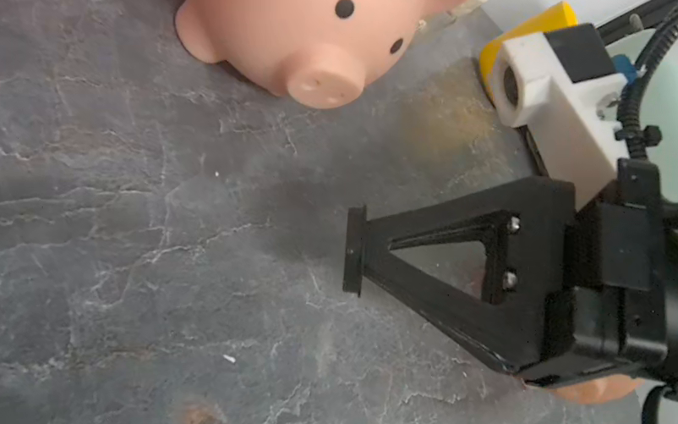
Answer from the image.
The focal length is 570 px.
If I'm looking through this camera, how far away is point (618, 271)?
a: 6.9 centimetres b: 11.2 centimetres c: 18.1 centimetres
c
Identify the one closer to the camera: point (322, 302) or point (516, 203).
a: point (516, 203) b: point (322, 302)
a
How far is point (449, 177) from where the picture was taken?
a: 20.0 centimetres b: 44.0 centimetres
b
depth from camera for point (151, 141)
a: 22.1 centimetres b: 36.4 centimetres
a
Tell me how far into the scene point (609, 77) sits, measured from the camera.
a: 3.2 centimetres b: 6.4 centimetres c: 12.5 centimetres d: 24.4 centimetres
d
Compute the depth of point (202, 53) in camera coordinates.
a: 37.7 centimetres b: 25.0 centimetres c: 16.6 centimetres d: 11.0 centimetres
b
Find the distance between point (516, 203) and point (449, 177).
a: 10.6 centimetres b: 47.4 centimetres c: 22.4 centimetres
c
